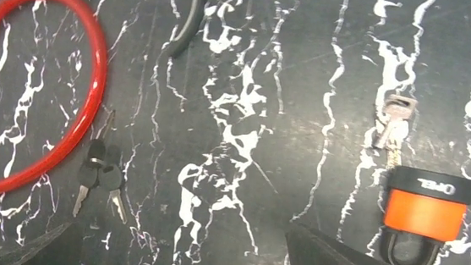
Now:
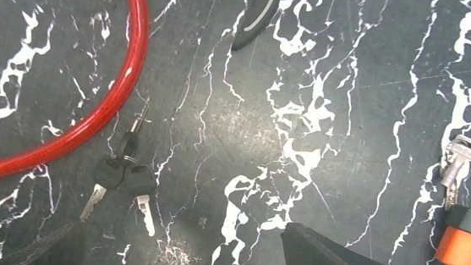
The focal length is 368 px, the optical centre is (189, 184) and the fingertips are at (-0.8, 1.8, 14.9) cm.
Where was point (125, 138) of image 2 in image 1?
[97, 145]
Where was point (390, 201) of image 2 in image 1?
[331, 170]
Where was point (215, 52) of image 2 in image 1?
[158, 63]
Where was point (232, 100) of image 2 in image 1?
[177, 100]
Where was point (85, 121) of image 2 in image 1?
[69, 136]
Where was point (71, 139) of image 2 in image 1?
[59, 152]
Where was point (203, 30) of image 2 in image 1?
[148, 48]
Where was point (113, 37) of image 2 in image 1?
[84, 68]
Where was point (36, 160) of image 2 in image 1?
[37, 171]
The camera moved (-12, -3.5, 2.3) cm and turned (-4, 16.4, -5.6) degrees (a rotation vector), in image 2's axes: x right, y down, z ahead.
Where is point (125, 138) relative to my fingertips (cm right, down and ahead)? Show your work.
Same point in image 1: (97, 145)
Lens distortion: small
With the camera's turn undone = (97, 145) rotated by (4, -16.4, 5.6) degrees = (-22, 96)
Shift in x = -22 − 125 = -147 px
Pixels from centre = -22 − 189 = -211 px
Depth = (focal length × move right − pixels from centre × move ahead) ÷ shift = (368 × (-12) − (-211) × 2.3) ÷ (-147) = (-4416 − (-485.3)) ÷ (-147) = -3930.7 ÷ (-147) = 26.7 cm
Right of the camera = (x − centre x) × depth ÷ focal length = (125 − 189) × 26.7 ÷ 368 = -4.6 cm
Down from the camera = (y − centre y) × depth ÷ focal length = (138 − 184) × 26.7 ÷ 368 = -3.3 cm
From the fingertips = (right, down, depth) − fingertips = (-4.6, -3.3, 26.7) − (-0.8, 1.8, 14.9) = (-3.8, -5.1, 11.8) cm
Between the fingers? no
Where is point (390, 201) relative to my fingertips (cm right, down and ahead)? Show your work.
Same point in image 1: (331, 170)
Lens distortion: small
With the camera's turn undone = (331, 170) rotated by (4, -16.4, 5.6) degrees = (222, 154)
Shift in x = 222 − 390 = -168 px
Pixels from centre = 222 − 189 = 33 px
Depth = (focal length × move right − pixels from centre × move ahead) ÷ shift = (368 × (-12) − 33 × 2.3) ÷ (-168) = (-4416 − 75.9) ÷ (-168) = -4491.9 ÷ (-168) = 26.7 cm
Right of the camera ≈ 14.7 cm
Down from the camera ≈ 1.2 cm
From the fingertips = (right, down, depth) − fingertips = (14.7, 1.2, 26.7) − (-0.8, 1.8, 14.9) = (15.5, -0.6, 11.8) cm
Between the fingers? no
